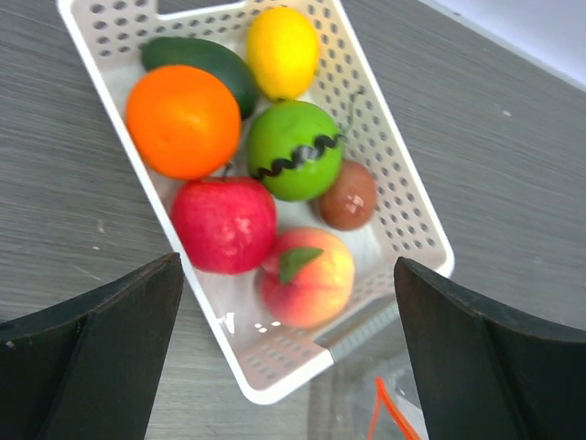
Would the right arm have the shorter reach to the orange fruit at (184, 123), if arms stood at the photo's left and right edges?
no
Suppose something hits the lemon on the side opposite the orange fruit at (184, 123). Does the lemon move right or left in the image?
left
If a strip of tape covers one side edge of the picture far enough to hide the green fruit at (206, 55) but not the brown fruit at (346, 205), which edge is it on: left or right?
left
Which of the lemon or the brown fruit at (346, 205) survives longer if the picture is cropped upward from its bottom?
the lemon
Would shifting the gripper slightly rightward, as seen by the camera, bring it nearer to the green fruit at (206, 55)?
no
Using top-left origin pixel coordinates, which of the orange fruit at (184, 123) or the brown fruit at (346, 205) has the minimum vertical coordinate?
the orange fruit
